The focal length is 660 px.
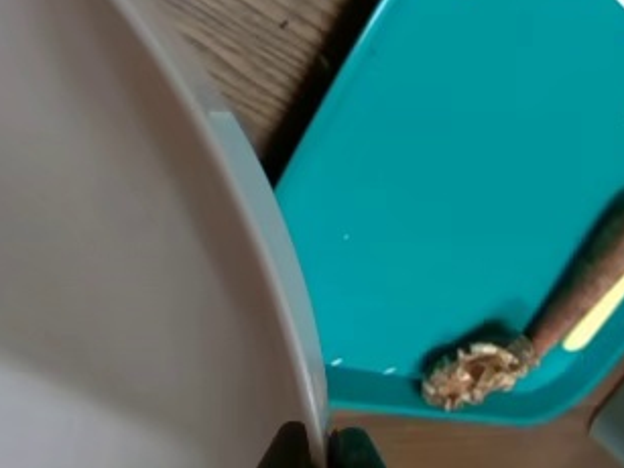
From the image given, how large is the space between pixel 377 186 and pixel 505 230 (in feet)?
0.291

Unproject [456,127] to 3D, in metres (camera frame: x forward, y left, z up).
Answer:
(0.277, -0.061, 0.045)

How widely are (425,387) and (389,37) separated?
197 millimetres

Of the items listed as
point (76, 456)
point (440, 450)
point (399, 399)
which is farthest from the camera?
point (440, 450)

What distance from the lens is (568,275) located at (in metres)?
0.375

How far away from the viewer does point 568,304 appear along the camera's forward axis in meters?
0.368

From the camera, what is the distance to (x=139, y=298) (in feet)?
0.374

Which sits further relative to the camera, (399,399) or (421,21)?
(399,399)

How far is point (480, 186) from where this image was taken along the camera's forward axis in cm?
30.3

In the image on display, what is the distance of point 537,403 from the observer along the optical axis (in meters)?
0.434

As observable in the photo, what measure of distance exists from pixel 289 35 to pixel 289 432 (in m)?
0.167

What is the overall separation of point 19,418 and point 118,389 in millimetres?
27

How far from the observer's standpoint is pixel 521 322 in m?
0.383

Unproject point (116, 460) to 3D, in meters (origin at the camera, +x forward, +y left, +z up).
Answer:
(0.124, 0.036, -0.042)

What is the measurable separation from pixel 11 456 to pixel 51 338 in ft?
0.098

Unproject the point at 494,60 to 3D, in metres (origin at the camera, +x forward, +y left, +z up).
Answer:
(0.265, -0.074, 0.071)

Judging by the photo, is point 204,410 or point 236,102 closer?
point 204,410

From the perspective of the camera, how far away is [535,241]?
34.4 centimetres

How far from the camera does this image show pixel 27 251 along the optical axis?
0.401 feet

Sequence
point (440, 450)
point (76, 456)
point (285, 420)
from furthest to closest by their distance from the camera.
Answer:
point (440, 450)
point (76, 456)
point (285, 420)

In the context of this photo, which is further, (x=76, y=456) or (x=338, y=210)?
(x=338, y=210)

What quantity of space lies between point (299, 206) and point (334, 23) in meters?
0.074

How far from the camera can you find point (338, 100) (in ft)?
0.796
